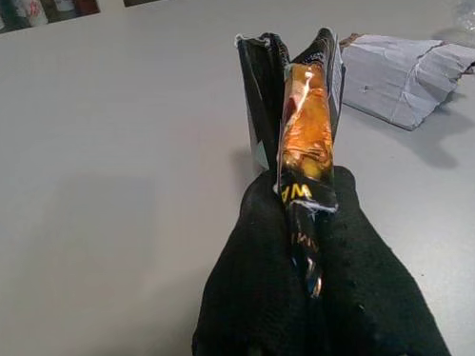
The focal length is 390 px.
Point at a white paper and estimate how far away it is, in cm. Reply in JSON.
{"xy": [399, 78], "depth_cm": 23.7}
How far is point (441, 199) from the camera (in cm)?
19.4
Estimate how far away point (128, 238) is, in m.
0.180
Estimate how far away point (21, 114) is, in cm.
28.2
